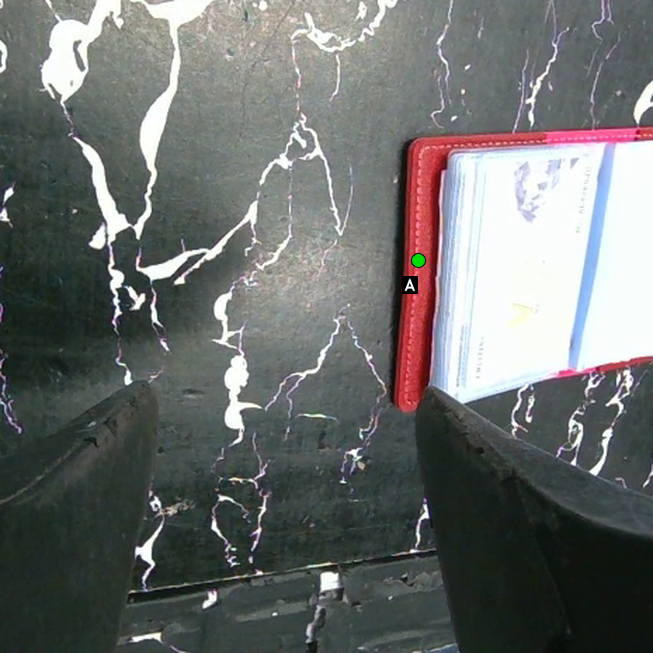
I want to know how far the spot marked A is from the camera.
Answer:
21.6 cm
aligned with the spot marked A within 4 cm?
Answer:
no
